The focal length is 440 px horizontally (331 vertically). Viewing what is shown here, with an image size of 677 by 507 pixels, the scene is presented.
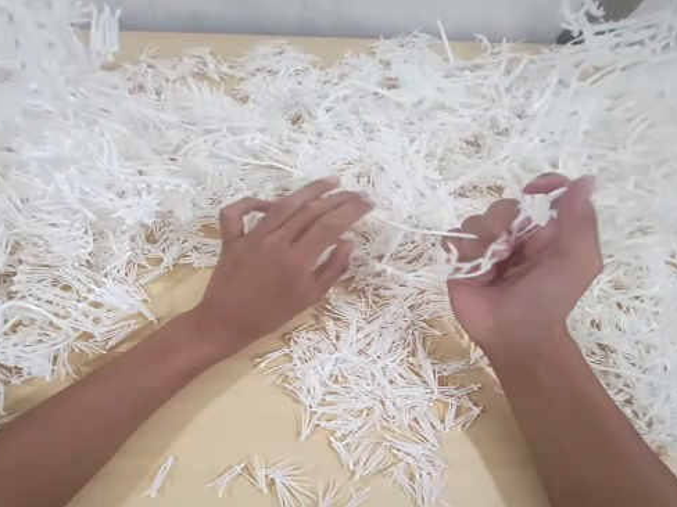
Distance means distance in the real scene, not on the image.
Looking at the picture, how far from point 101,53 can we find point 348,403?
32.0 cm

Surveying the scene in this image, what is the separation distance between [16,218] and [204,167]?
0.139 metres

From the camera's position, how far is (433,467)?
11.22 inches

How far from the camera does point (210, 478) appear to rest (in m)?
0.252

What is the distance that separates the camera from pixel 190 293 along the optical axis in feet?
1.096

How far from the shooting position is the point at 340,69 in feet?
1.576

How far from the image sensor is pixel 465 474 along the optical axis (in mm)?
289

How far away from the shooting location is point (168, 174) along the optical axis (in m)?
0.307

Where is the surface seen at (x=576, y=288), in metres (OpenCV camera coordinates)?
(0.129, 0.029, 0.265)

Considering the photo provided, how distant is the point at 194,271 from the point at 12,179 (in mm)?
145

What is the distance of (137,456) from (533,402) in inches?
10.43

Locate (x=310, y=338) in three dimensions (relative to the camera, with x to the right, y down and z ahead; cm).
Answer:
(-2.1, 8.5, 32.0)

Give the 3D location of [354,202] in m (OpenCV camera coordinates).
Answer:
(0.007, -0.039, 0.287)

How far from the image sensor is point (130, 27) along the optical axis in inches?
19.55

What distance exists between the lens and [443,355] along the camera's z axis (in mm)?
338

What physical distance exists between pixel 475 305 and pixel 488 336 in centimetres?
2.9

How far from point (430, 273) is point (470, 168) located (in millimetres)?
132

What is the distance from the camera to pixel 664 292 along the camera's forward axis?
0.382 metres
